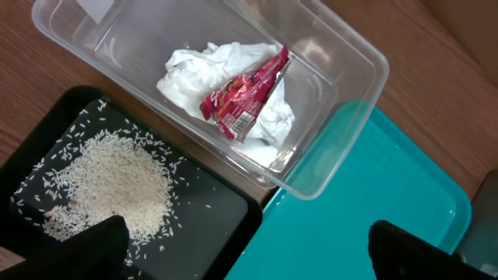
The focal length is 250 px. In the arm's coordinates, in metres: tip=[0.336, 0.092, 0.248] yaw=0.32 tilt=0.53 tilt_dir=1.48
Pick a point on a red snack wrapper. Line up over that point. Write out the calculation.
Red snack wrapper: pixel (245, 98)
Going straight down, the gripper lands at: (205, 171)
Gap right in the image ≈ 0.042 m
Gap up in the image ≈ 0.091 m
Image right, in the arm's axes = (cos(yaw), sin(yaw)) = (cos(0.32), sin(0.32)) = (0.949, 0.315)
Image up, in the arm's axes = (-sin(yaw), cos(yaw)) = (-0.315, 0.949)
Move = gap right × image right + gap up × image up = 0.042 × (0.949, 0.315) + 0.091 × (-0.315, 0.949) = (0.011, 0.100) m
New position = tip + move = (0.336, 0.092) + (0.011, 0.100) = (0.347, 0.192) m
Distance to move = √(0.011² + 0.100²) = 0.101 m
Lined up already (within 0.02 m)? 0.101 ≥ 0.02, so no
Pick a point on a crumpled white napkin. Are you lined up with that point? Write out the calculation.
Crumpled white napkin: pixel (194, 70)
Going straight down, the gripper lands at: (205, 171)
Gap right in the image ≈ -0.018 m
Gap up in the image ≈ 0.124 m
Image right, in the arm's axes = (cos(yaw), sin(yaw)) = (cos(0.32), sin(0.32)) = (0.949, 0.315)
Image up, in the arm's axes = (-sin(yaw), cos(yaw)) = (-0.315, 0.949)
Move = gap right × image right + gap up × image up = -0.018 × (0.949, 0.315) + 0.124 × (-0.315, 0.949) = (-0.056, 0.112) m
New position = tip + move = (0.336, 0.092) + (-0.056, 0.112) = (0.280, 0.204) m
Distance to move = √((-0.056)² + 0.112²) = 0.125 m
Lined up (within 0.02 m)? 0.125 ≥ 0.02, so no
